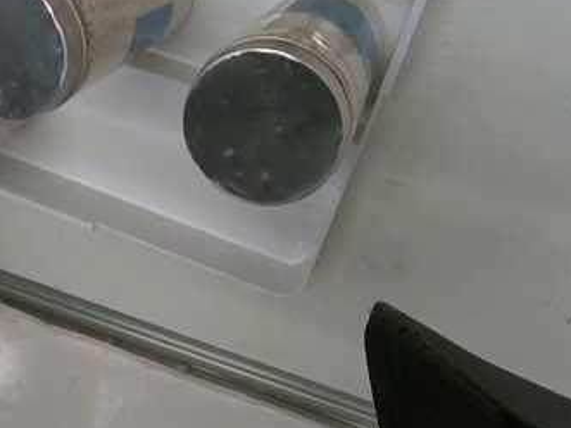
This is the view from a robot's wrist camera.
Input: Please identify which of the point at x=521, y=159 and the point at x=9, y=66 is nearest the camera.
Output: The point at x=9, y=66
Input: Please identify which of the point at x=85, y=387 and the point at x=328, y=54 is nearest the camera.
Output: The point at x=328, y=54
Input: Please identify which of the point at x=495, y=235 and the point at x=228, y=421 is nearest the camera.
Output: The point at x=495, y=235
